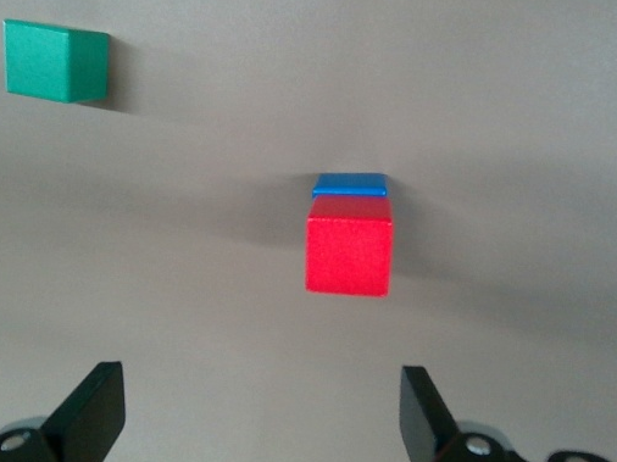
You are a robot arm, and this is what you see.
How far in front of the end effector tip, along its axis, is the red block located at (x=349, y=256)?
Roughly 11.4 centimeters.
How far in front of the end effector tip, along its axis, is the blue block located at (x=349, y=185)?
Roughly 16.6 centimeters.
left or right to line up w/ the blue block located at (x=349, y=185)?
Looks like right.
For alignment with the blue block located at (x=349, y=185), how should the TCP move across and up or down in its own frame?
It's 4.7 centimeters right and 5.4 centimeters up.
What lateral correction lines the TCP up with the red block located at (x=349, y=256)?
Roughly 4.2 centimeters right.
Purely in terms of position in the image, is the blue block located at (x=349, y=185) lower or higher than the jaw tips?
In the image, the blue block located at (x=349, y=185) appears higher than the jaw tips.
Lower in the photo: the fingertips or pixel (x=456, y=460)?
In the photo, pixel (x=456, y=460) appears lower than the fingertips.
